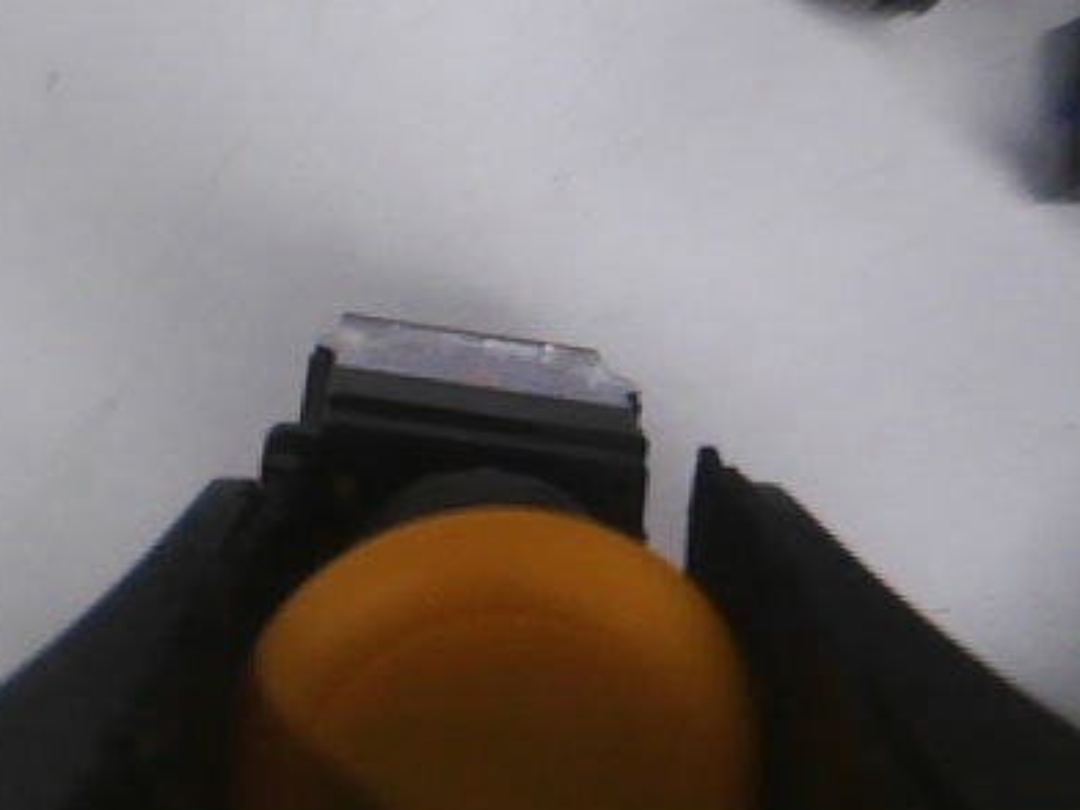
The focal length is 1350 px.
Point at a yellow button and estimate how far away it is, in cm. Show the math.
Location: (497, 736)
Opposite edges: (232, 745), (756, 745)
Size in pixels = 756 - 232 = 524 px
True size: about 3.7 cm
Distance = focal length * true size / size in pixels = 1350 * 3.7 / 524 = 9.5 cm
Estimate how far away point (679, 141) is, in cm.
22.3
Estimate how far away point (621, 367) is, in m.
0.226
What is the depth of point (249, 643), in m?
0.107
